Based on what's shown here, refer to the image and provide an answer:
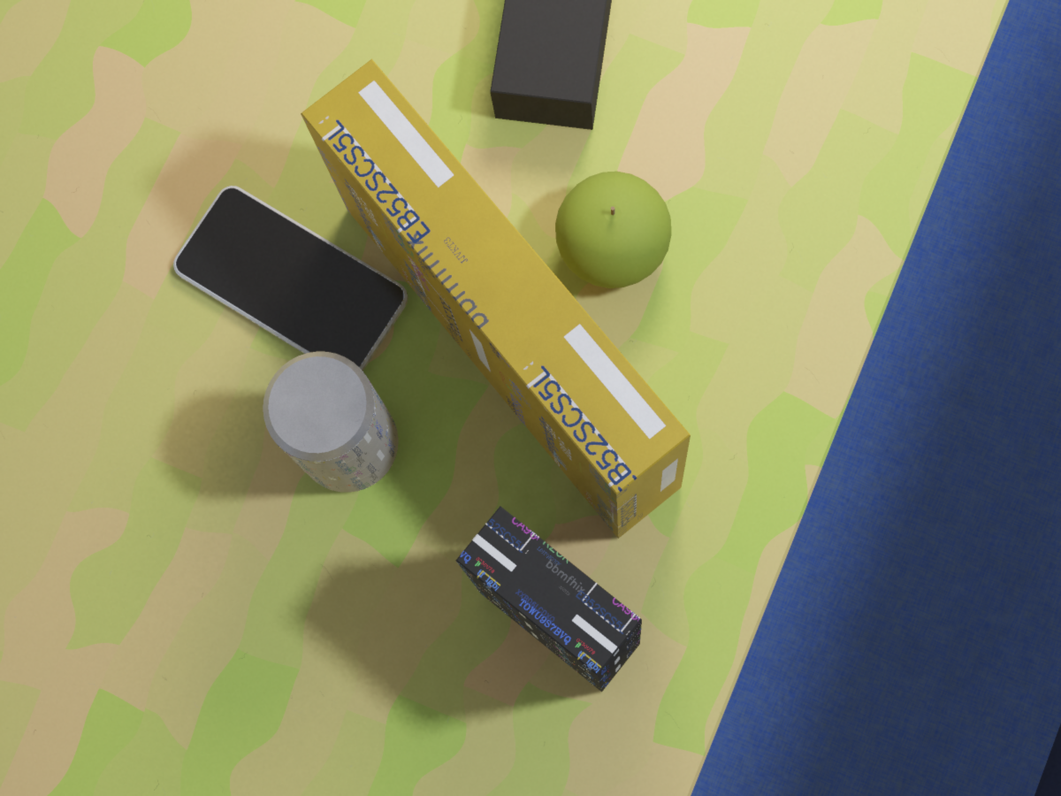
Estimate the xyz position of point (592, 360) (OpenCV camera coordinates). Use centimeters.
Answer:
(3.4, -2.1, 99.2)

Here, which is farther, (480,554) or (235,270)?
(235,270)

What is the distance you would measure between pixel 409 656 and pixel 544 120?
1.202 feet

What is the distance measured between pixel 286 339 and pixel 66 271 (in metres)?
0.161

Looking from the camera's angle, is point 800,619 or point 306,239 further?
point 800,619

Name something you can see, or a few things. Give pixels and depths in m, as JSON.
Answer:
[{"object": "can", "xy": [331, 421], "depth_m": 1.050}, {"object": "box", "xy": [551, 599], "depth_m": 0.970}]

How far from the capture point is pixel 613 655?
3.157ft

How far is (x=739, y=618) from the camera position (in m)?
1.134

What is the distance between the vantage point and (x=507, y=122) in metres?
1.213

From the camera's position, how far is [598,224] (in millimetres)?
1123

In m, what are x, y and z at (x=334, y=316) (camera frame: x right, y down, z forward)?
(-0.129, -0.054, 1.182)

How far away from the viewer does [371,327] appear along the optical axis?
1.179 m

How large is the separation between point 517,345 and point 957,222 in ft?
3.748

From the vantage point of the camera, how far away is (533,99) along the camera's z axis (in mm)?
1169

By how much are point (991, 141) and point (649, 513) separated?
105.6 cm

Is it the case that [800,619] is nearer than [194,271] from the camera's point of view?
No

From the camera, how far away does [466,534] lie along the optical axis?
115.5cm

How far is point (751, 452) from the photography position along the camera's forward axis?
1.156m
